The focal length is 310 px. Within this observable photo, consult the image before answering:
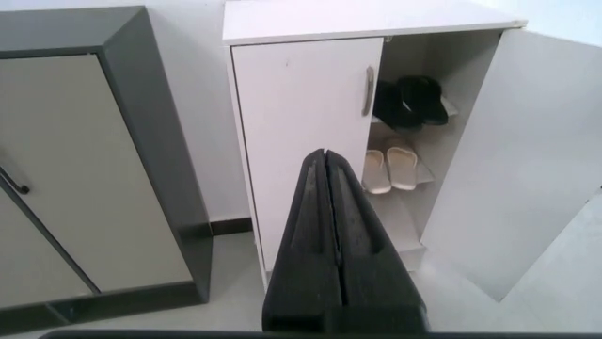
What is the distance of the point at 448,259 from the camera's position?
741 mm

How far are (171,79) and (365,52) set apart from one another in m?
0.437

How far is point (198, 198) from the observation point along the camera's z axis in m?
0.857

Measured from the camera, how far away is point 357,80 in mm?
477

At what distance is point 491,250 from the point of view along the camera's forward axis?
63.5cm

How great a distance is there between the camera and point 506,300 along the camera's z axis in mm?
824

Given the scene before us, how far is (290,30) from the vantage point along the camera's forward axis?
1.423ft

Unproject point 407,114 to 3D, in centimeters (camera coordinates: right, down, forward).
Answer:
(20.7, -11.3, 59.0)

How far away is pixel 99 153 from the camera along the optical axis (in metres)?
0.491

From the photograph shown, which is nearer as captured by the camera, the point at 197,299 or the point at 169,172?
the point at 169,172

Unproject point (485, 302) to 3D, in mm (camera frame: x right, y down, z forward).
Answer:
(499, 348, 819)

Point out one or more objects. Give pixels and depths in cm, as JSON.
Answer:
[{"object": "closed door", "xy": [301, 140], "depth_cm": 52.7}]

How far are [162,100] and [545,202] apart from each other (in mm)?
731

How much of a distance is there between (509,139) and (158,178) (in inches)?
24.52

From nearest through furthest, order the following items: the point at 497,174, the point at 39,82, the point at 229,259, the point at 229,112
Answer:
the point at 39,82, the point at 497,174, the point at 229,112, the point at 229,259

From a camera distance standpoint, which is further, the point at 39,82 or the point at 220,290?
the point at 220,290

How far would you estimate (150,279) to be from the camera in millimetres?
707

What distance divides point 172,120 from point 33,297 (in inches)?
19.80
